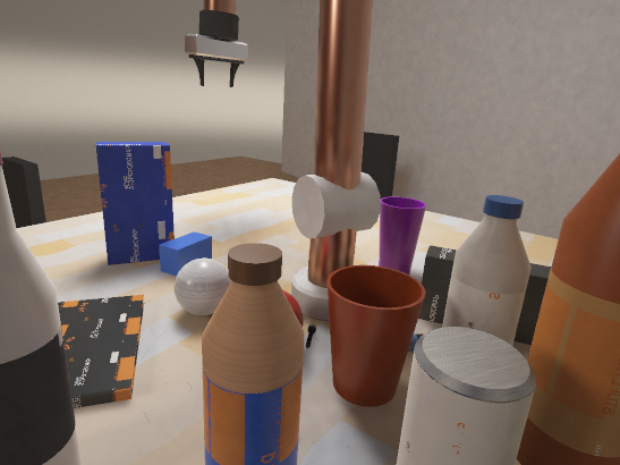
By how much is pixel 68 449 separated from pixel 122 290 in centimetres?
29.0

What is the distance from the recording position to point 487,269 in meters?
0.338

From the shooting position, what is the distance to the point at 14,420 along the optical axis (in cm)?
22.9

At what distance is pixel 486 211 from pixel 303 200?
0.674 ft

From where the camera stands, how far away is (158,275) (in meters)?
0.584

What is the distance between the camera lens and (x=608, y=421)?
26.5 centimetres

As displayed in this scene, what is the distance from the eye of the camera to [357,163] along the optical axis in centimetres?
45.6

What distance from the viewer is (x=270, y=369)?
221 millimetres

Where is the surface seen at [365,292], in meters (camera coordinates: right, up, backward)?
(0.054, -0.058, -0.398)

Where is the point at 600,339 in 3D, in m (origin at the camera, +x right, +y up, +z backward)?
(0.180, -0.066, -0.253)

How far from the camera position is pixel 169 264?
582 mm

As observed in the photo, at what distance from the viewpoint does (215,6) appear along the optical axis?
704 millimetres

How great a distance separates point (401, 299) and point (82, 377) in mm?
292

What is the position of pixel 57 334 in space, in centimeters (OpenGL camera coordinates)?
(-14.9, -6.0, -24.5)

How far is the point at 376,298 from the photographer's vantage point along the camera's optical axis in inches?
15.68
